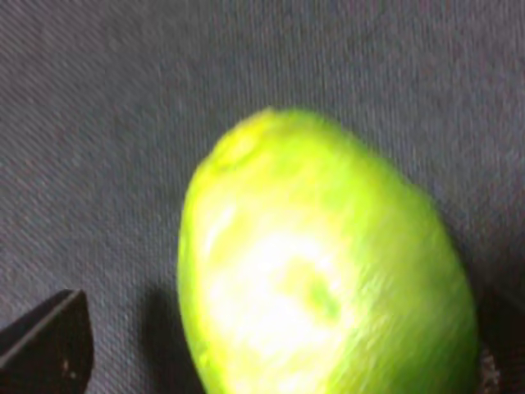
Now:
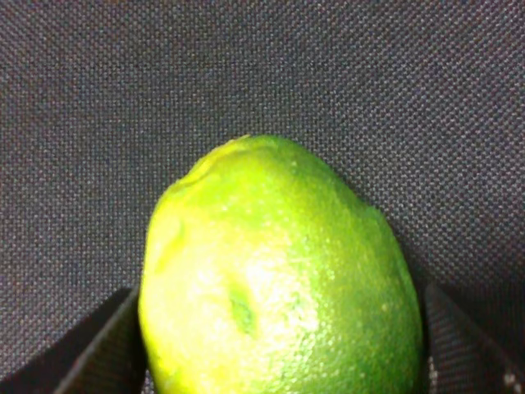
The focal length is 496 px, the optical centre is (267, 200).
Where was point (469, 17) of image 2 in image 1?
out of view
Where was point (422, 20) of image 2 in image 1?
out of view
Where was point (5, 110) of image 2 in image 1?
out of view
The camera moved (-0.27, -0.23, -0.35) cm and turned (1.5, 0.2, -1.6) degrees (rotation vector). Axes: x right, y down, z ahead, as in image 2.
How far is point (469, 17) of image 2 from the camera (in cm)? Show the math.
Match in image 1: out of view, so can't triangulate
Depth ≈ 15.5 cm
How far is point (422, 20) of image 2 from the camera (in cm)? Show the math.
Match in image 1: out of view, so can't triangulate
Depth ≈ 15.6 cm
